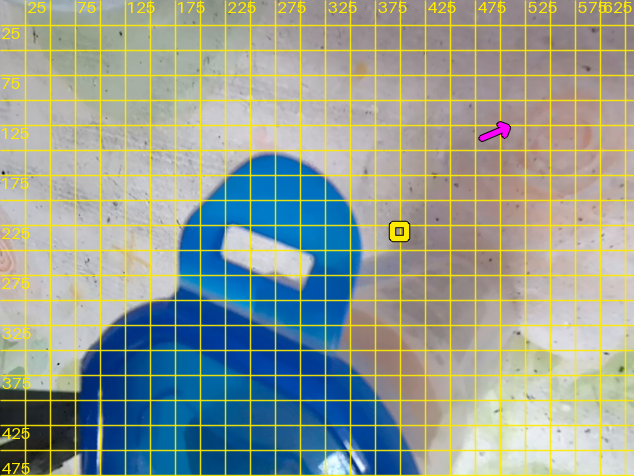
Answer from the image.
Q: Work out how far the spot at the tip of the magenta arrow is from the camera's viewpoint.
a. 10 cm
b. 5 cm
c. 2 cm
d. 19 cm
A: d. 19 cm
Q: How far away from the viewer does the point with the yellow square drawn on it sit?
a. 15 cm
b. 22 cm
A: b. 22 cm
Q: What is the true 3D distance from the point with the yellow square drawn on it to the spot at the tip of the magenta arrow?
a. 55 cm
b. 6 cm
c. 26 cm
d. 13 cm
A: b. 6 cm
